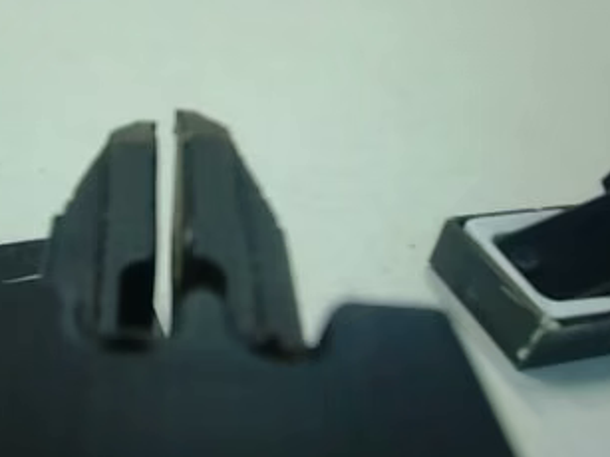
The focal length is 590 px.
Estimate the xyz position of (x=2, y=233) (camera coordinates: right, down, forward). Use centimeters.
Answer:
(-10.5, 0.3, 19.0)

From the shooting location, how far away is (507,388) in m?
0.190

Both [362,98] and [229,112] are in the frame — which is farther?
[362,98]

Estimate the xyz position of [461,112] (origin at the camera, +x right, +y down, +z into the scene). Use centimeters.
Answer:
(8.2, -6.3, 34.0)

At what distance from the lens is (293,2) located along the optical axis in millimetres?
455

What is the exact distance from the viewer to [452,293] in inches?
8.63

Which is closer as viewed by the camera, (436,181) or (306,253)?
(306,253)

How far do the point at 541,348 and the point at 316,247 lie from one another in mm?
74

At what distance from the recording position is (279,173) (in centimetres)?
25.7

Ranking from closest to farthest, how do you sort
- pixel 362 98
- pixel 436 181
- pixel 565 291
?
pixel 565 291, pixel 436 181, pixel 362 98

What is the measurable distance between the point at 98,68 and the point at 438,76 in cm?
20.3

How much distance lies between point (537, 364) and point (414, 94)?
0.190m

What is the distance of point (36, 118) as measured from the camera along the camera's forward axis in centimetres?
25.6

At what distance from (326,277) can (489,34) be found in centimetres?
31.6

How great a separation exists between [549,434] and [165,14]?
333 mm

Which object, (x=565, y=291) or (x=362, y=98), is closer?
(x=565, y=291)

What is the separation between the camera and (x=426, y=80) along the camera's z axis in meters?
0.370

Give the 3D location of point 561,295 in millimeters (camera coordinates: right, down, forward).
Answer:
(72, 19, 196)

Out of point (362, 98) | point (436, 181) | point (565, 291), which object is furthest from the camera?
point (362, 98)

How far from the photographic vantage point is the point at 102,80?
29.8cm

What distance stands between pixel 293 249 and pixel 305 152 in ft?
0.235

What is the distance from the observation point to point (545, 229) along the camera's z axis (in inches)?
8.62

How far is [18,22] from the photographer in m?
0.342
